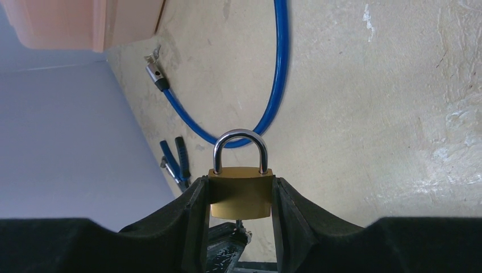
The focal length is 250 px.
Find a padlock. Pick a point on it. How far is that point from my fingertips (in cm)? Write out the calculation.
Where the fingertips would meet: pixel (242, 183), depth: about 14.8 cm
Padlock: pixel (240, 184), depth: about 13.7 cm
Forward = object depth - fingertip depth = 13.7 - 14.8 = -1.1 cm
Right of the fingertips: about -0.1 cm
Down from the fingertips: about -0.1 cm
Total distance = sqrt(forward^2 + right^2 + down^2) = sqrt((-1.1)^2 + (-0.1)^2 + (-0.1)^2) = 1.1 cm
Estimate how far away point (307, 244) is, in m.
0.075
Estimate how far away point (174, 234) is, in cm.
7.8
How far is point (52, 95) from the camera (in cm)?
70.0
